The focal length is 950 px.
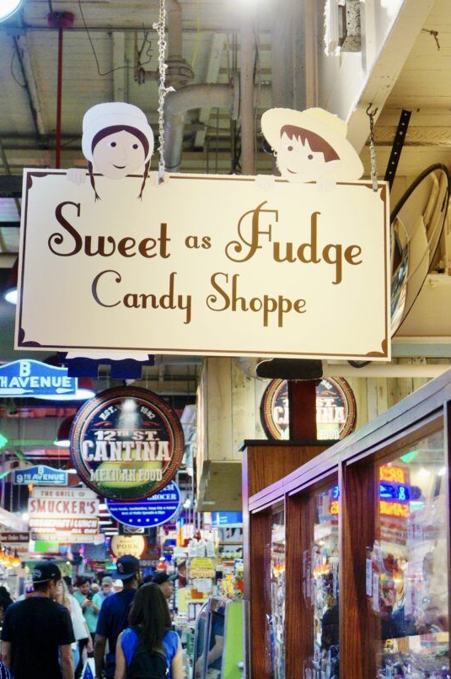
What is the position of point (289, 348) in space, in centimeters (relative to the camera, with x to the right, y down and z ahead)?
(22, 3, 331)

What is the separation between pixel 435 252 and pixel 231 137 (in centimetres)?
373

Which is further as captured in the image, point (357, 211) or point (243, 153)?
point (243, 153)

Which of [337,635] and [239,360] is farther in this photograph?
[239,360]

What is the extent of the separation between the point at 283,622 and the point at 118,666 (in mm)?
1957

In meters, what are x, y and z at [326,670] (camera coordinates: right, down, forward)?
(0.36, 1.17, 3.35)

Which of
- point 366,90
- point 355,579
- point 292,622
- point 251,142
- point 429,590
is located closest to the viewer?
point 429,590

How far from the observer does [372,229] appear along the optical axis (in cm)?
347

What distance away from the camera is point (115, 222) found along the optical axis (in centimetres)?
346

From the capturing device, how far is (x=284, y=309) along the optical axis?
3.36 metres

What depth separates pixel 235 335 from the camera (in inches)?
131

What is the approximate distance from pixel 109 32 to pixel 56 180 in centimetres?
428

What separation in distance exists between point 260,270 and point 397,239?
143cm

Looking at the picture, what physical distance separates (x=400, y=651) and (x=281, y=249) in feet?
4.91

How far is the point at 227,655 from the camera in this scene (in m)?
6.72

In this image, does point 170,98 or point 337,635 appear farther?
point 170,98

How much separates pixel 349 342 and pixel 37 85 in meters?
5.73

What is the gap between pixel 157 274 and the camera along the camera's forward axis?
11.2 ft

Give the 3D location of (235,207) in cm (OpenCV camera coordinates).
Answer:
(4, -48, 348)

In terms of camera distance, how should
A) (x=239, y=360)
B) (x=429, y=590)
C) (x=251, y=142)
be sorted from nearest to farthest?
1. (x=429, y=590)
2. (x=251, y=142)
3. (x=239, y=360)

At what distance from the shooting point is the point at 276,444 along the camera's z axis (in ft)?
19.8

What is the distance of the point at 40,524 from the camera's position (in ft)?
67.2

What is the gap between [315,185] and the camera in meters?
3.49
